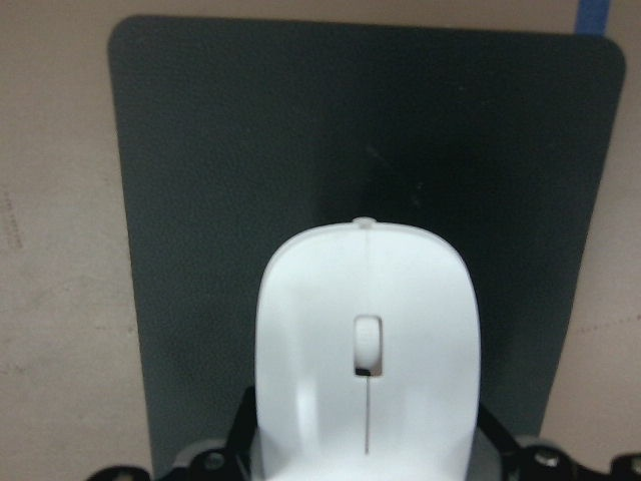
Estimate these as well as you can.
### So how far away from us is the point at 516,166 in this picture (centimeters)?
roughly 15.8 centimeters

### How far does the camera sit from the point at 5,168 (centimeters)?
roughly 15.6 centimeters

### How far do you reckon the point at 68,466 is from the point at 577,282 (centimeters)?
roughly 22.1 centimeters

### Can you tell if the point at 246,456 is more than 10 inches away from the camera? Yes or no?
no

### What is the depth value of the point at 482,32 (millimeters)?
roughly 144 millimeters

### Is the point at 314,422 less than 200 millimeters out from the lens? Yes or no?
yes

